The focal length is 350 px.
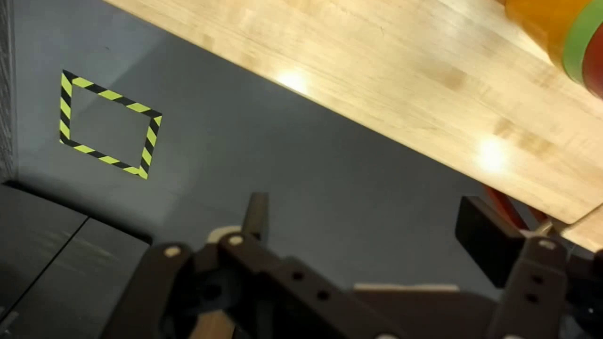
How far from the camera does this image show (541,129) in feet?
1.535

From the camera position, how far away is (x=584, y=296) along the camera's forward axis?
11.1 cm

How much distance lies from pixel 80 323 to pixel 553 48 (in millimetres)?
2064

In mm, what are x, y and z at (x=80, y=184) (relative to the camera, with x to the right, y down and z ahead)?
(-1267, 85, 1976)

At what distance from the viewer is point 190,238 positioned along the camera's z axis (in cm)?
215.1

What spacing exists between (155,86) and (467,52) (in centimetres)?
146.3

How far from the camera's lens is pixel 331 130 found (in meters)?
1.611

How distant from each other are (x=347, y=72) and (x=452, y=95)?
141 millimetres

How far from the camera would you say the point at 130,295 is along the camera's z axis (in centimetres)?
8.6

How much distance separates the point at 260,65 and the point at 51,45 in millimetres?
1543

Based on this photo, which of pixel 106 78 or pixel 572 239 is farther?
pixel 106 78

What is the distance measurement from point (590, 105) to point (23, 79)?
2.076m

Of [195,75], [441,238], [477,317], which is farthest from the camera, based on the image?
[441,238]

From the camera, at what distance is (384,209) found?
1.859 meters

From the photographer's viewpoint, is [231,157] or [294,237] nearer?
[231,157]

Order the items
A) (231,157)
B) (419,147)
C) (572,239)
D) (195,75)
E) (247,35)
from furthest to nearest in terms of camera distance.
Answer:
(231,157)
(195,75)
(572,239)
(419,147)
(247,35)

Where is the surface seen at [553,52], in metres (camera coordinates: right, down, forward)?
(0.203, -0.095, 0.279)

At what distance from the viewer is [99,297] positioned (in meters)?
1.790

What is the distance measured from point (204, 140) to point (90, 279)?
96.8cm

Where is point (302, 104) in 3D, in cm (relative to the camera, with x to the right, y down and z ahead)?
(0.1, -29.1, 155.0)

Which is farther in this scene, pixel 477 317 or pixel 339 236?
pixel 339 236

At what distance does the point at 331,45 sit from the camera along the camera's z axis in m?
0.431

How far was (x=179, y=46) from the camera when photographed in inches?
57.29
